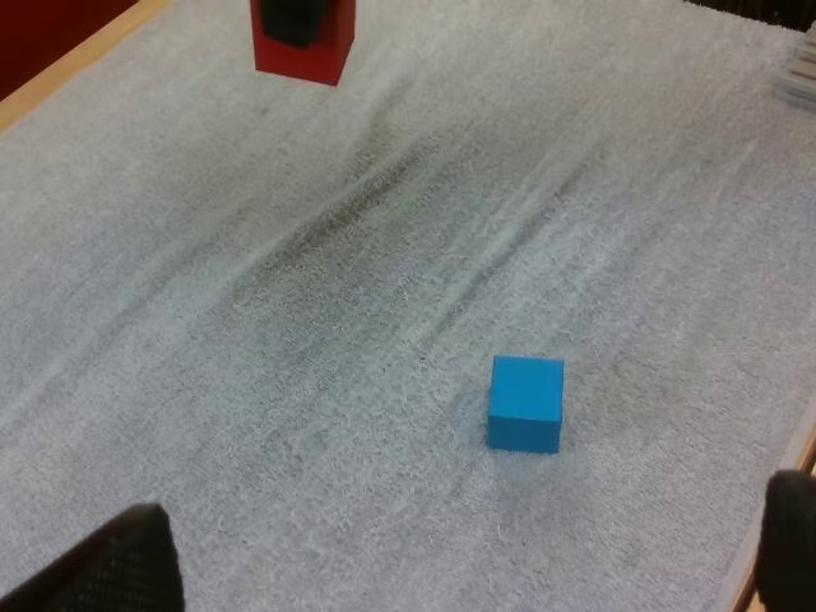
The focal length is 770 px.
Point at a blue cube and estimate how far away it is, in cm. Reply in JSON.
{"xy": [528, 383], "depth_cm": 43.0}
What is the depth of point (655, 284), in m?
0.50
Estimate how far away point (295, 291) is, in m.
0.54
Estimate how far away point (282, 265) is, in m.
0.55
